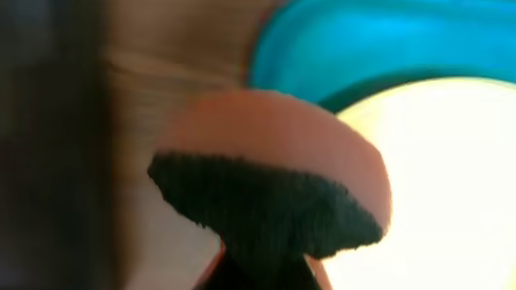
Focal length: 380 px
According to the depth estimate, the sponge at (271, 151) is 7 centimeters from the camera.
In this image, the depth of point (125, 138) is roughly 22 centimeters.
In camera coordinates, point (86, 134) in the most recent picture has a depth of 22 centimeters.
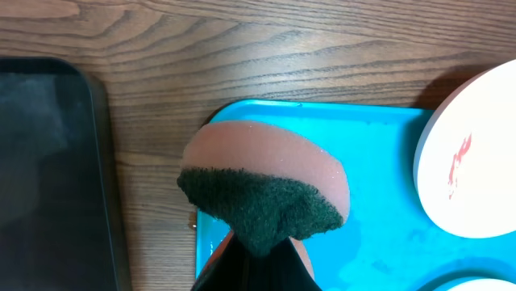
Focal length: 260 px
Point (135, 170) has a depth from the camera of 25 centimeters.
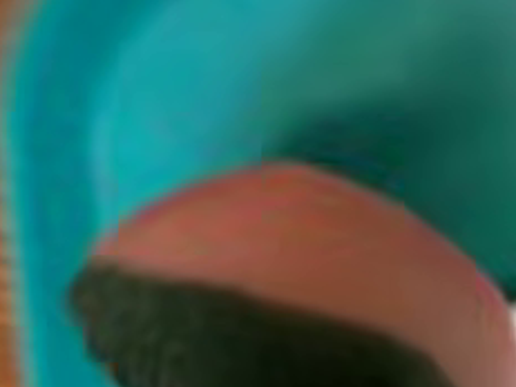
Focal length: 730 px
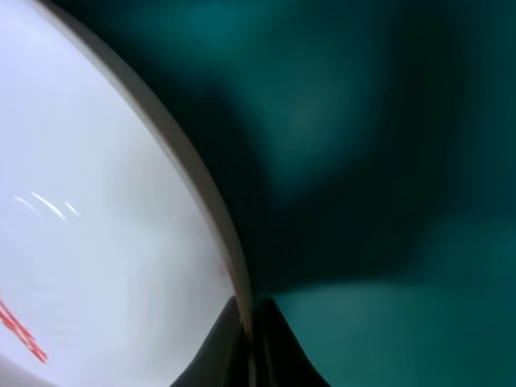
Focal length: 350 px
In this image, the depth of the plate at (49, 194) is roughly 11 centimeters.
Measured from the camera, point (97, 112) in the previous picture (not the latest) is 16 centimeters away.
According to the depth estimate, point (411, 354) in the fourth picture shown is 11 centimeters from the camera.
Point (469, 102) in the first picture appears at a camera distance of 19 centimeters.
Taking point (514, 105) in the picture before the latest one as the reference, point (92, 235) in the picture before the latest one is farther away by 3 centimeters.
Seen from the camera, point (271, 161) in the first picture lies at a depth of 7 centimeters.
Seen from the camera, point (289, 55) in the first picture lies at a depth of 20 centimeters.
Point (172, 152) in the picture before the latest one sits 16 centimeters from the camera.
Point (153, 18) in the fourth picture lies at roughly 9 centimeters from the camera.
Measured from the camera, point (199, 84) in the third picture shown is 16 centimeters away.
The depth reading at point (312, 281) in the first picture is 7 centimeters.
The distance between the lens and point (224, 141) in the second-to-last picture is 16 centimeters.
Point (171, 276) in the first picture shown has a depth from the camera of 26 centimeters.
